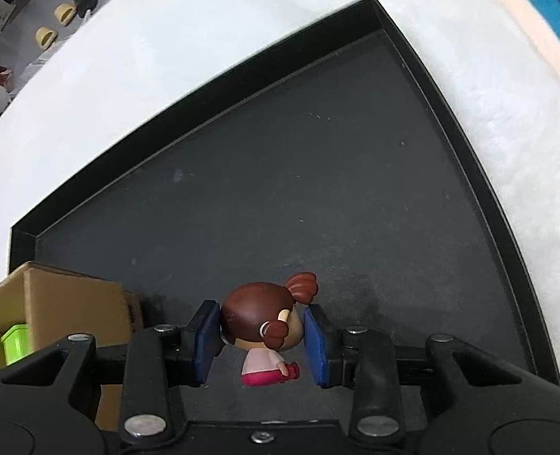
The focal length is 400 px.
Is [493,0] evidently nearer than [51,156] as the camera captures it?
Yes

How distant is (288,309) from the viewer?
13.0cm

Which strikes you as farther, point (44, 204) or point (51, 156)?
point (51, 156)

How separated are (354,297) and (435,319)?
0.046 metres

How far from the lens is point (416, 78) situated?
0.711 ft

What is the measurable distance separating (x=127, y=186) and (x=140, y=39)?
0.182 metres

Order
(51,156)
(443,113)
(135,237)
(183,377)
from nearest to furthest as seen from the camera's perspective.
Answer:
(183,377) → (443,113) → (135,237) → (51,156)

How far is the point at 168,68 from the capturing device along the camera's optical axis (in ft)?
1.111

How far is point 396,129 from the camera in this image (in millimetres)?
223

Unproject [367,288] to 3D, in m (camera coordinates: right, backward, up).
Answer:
(0.047, -0.208, -0.033)

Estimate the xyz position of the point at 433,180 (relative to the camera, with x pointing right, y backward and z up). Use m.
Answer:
(0.086, -0.206, 0.026)

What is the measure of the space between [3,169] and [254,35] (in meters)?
0.412

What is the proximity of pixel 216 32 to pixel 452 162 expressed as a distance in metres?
0.239

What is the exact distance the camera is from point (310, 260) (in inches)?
8.93

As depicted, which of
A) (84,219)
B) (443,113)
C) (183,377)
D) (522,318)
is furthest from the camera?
(84,219)

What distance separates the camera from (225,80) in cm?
25.9

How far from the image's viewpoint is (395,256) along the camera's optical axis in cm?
20.6

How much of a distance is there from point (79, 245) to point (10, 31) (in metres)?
2.635

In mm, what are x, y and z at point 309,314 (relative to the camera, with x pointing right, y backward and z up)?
(9, -121, -27)

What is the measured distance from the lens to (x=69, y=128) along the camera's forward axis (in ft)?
1.291

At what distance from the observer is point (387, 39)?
0.237m

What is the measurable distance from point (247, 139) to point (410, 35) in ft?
0.441

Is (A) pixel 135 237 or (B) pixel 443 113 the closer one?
(B) pixel 443 113
